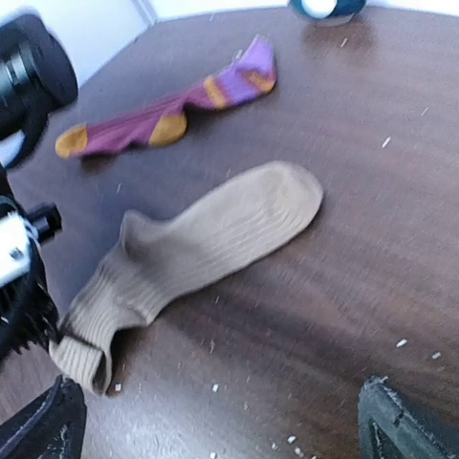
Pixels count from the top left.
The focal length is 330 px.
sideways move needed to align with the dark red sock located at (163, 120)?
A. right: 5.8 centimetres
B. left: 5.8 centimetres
B.
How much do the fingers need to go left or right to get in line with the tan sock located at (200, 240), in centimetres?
left: 1.3 centimetres
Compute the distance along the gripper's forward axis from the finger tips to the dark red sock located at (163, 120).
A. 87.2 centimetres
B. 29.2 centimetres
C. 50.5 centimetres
B.
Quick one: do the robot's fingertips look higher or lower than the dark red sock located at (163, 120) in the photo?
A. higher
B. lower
B.
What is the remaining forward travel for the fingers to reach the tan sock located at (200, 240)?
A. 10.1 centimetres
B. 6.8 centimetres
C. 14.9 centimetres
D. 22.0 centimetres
C.
